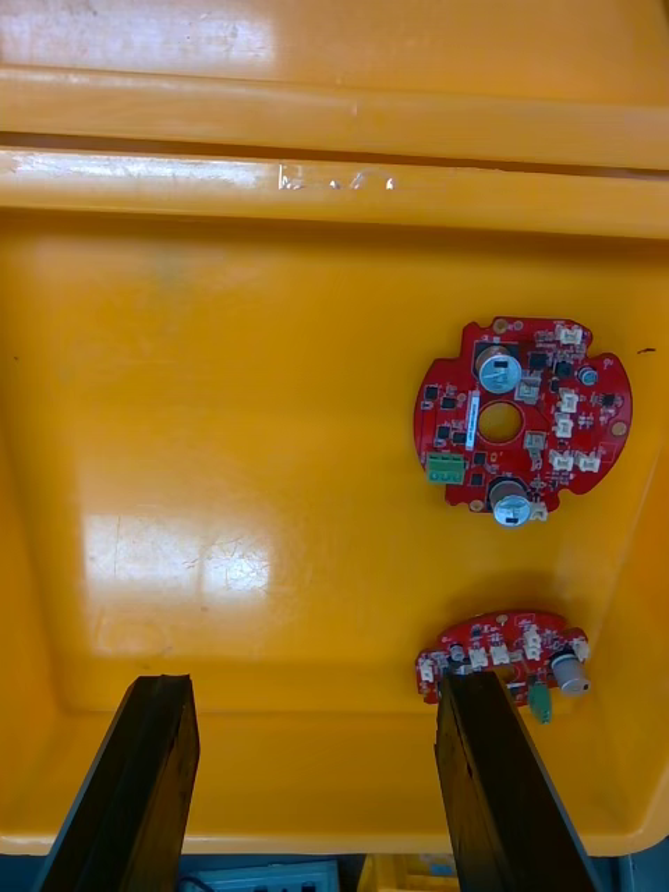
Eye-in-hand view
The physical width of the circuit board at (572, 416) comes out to 0.091 meters.
